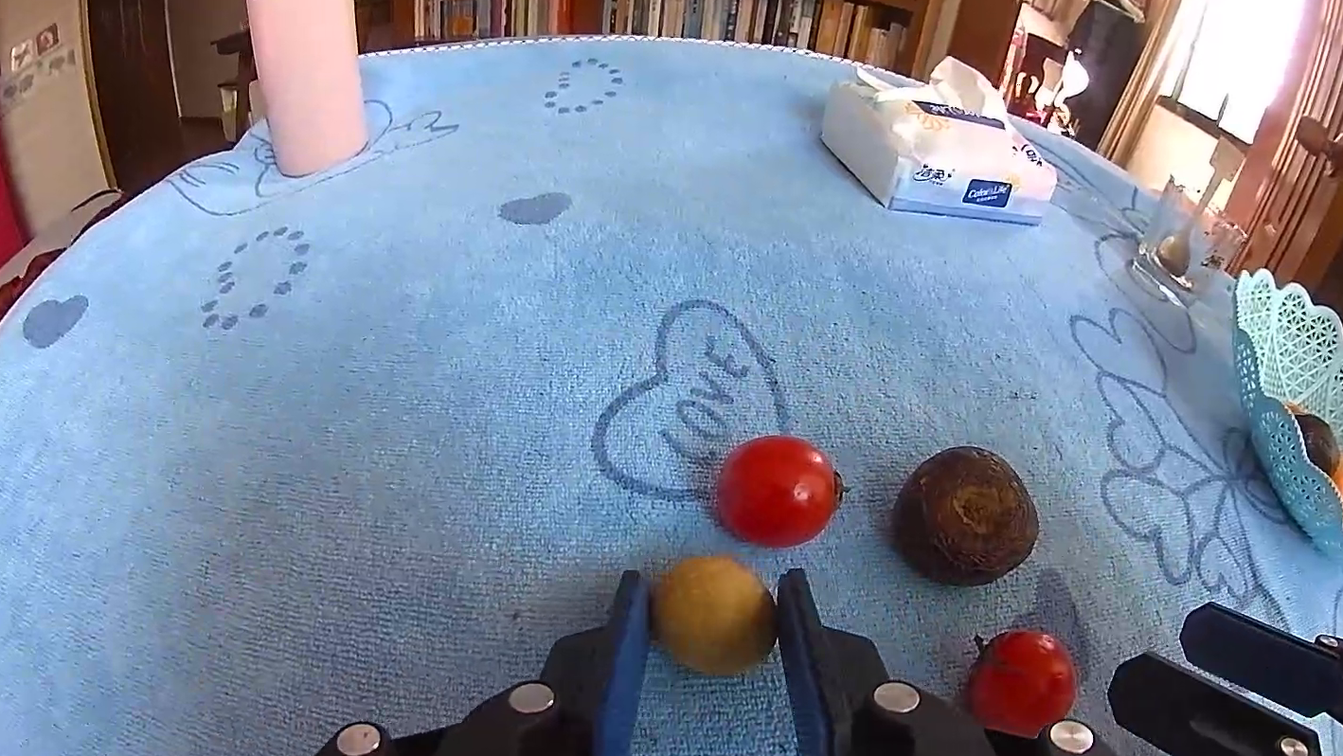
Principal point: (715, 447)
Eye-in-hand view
Input: pos of the tissue pack relative to cam, x right, y down, z forward, in inches
Output: (4.6, -5.9, 10.3)
Input: Tell me the x, y and z of the pink bottle as seen from the camera, in inches, with x right, y down, z forward.
Output: (-8.5, -8.1, 8.9)
